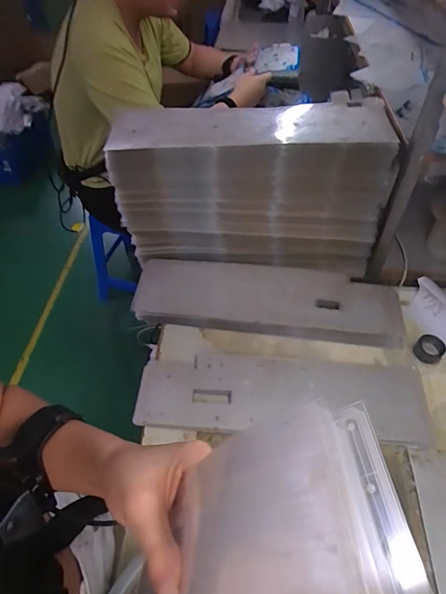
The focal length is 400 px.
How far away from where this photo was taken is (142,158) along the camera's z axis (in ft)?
1.87

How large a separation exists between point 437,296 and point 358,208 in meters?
0.20

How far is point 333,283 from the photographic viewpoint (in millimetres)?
665

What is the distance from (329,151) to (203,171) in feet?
0.61

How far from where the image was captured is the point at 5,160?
1.69 meters

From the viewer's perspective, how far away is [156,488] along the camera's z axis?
0.21 metres

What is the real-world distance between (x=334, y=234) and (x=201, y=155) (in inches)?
10.20

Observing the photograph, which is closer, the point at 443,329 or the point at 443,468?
the point at 443,468

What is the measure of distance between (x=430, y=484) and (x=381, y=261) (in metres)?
0.36

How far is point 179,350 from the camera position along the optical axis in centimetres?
68.3

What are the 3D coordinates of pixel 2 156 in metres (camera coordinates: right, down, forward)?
(-0.936, -0.596, 1.693)

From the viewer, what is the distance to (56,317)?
5.900 ft

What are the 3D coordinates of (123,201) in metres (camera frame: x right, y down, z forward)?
(-0.159, -0.153, 0.638)

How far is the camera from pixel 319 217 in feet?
2.14

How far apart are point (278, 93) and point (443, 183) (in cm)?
57.6

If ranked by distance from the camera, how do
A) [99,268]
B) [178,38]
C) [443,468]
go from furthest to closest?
[99,268] > [178,38] > [443,468]

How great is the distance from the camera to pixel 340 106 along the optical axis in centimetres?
63.3

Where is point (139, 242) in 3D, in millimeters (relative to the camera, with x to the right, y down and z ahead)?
(-151, -99, 721)

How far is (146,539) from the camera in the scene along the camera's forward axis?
0.20 m

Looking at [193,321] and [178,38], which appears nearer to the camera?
[193,321]

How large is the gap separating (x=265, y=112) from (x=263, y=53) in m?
0.64

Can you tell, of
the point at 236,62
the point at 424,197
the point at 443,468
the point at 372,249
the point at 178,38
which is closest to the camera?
the point at 443,468

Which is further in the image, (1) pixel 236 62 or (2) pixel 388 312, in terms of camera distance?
(1) pixel 236 62
